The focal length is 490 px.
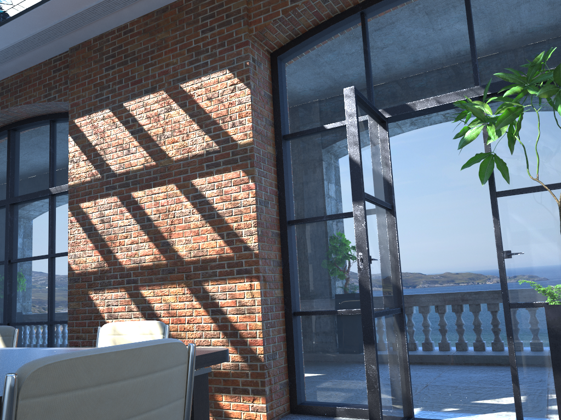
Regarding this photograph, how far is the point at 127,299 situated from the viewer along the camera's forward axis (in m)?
4.78

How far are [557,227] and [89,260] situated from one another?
4.33 m

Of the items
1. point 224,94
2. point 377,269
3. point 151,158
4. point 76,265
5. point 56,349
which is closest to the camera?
point 56,349

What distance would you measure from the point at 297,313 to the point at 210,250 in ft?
3.17

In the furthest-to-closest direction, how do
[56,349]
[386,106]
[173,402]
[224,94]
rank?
1. [224,94]
2. [386,106]
3. [56,349]
4. [173,402]

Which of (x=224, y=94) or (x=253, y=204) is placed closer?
(x=253, y=204)

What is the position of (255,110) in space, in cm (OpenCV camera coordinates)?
(-22, -106, 433)

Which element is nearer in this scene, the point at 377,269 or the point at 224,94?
the point at 377,269

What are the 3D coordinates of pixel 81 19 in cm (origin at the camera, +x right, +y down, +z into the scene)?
(-207, -219, 505)

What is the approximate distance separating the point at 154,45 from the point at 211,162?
150cm

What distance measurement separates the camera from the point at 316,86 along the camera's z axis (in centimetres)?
452

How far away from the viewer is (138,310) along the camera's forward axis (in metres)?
4.69

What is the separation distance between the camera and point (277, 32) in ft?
14.6

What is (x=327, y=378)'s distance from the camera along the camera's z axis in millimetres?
4194

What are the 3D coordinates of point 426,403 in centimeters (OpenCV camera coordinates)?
(130, 156, 433)

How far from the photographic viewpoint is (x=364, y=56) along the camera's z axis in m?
4.27

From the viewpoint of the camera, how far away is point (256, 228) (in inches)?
163

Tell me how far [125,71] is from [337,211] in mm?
2740

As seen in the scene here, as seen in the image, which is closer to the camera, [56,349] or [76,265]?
[56,349]

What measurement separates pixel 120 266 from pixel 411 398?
3001 mm

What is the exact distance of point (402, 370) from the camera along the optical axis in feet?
12.4

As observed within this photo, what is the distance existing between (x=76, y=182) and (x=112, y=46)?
4.99 ft

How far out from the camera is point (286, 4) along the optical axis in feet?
13.9
